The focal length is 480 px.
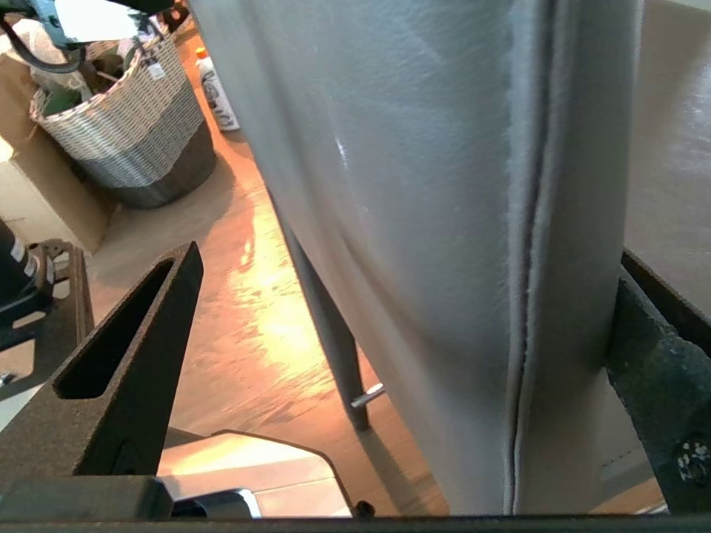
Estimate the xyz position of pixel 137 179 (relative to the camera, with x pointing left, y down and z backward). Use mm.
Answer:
(566, -225, -1227)

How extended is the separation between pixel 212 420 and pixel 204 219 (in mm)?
604

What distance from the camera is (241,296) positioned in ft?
3.442

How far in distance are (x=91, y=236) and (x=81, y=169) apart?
178mm

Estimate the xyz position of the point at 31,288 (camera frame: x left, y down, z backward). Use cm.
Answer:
(31.1, 2.1, -45.0)

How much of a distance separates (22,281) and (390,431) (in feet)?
1.836

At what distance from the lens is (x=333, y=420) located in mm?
807

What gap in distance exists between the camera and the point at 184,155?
4.328 feet

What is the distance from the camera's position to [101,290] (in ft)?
3.835

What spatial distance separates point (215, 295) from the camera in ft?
3.509

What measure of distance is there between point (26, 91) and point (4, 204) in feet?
0.872

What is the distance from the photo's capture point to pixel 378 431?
0.779m

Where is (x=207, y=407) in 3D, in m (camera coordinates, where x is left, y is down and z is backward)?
(0.275, 0.260, -0.873)

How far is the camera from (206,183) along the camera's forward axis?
1.396 m

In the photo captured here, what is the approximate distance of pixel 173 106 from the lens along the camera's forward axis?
1.247 metres

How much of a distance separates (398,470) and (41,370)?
51.9cm

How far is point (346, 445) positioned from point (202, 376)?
33.0 cm

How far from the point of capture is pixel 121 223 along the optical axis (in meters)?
1.335
